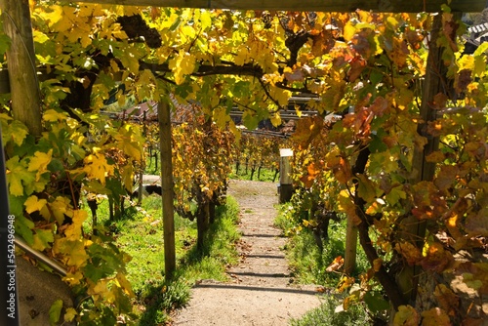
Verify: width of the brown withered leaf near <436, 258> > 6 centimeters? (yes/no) yes
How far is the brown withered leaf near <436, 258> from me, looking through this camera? 135.4 inches
